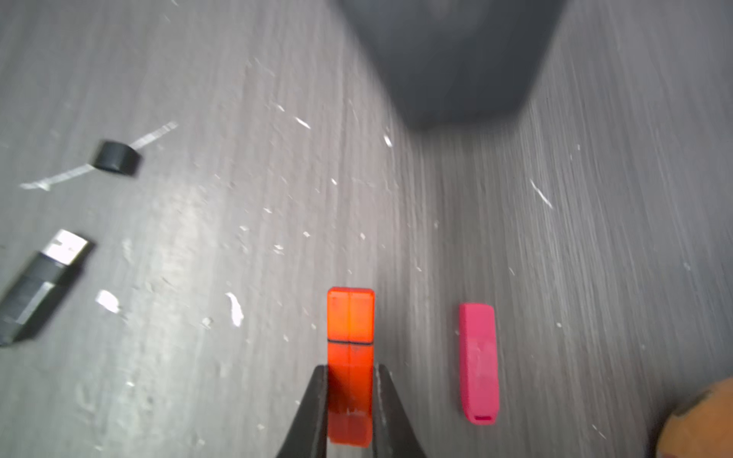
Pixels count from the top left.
- For this image, determine the depth of the small black plastic USB cap at <118, 159>.
- I'd estimate 0.139 metres.
- How broad is the red usb drive at <479, 363>?
- Roughly 0.020 metres.
- Depth to the red usb drive at <479, 363>, please.
- About 0.141 metres from the camera.
